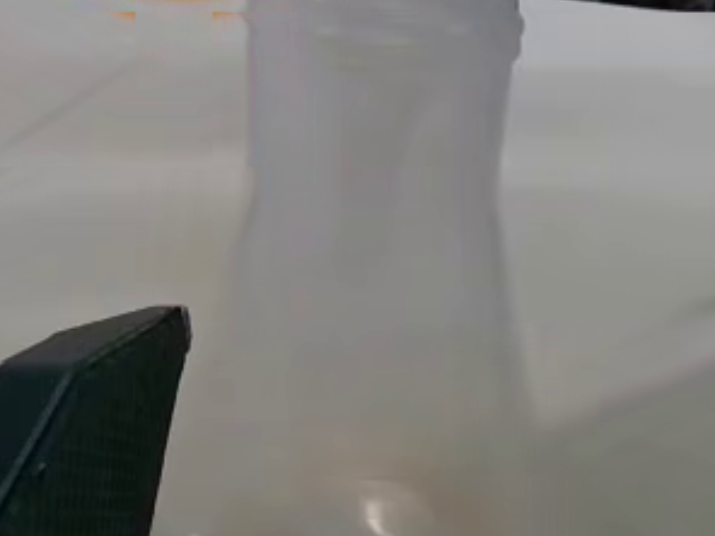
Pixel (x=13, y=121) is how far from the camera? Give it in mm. 477
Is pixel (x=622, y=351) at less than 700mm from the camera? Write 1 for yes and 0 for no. 1
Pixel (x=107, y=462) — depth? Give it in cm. 7.9
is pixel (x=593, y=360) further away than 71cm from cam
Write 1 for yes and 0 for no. 0
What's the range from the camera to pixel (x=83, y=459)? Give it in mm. 74
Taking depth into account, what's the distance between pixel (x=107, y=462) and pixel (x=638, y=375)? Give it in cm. 25.0
